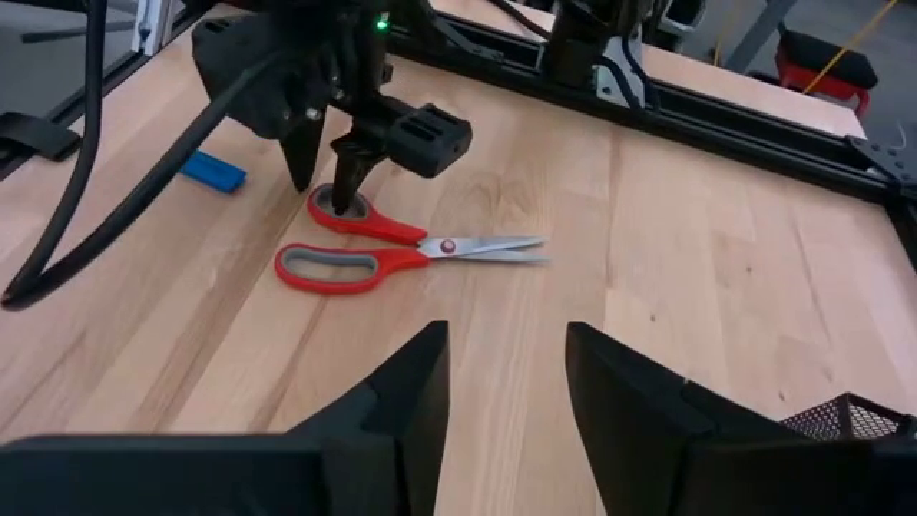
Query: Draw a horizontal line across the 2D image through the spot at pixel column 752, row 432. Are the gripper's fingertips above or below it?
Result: above
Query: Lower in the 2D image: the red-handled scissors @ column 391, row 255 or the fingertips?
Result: the fingertips
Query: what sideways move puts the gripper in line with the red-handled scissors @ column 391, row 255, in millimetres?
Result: 59 millimetres left
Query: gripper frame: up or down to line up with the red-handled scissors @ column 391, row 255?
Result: down
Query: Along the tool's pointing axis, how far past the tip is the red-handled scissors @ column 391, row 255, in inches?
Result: 8.0 inches
